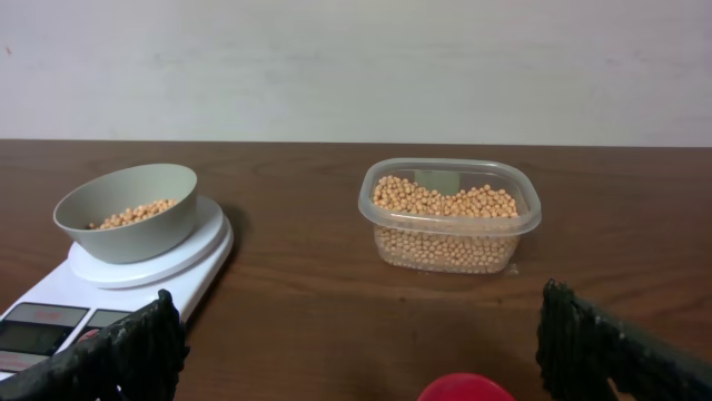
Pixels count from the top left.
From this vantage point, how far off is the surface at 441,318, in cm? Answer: 30
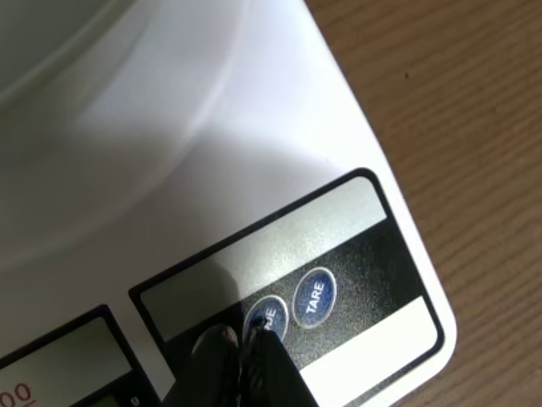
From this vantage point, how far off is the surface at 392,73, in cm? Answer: 14
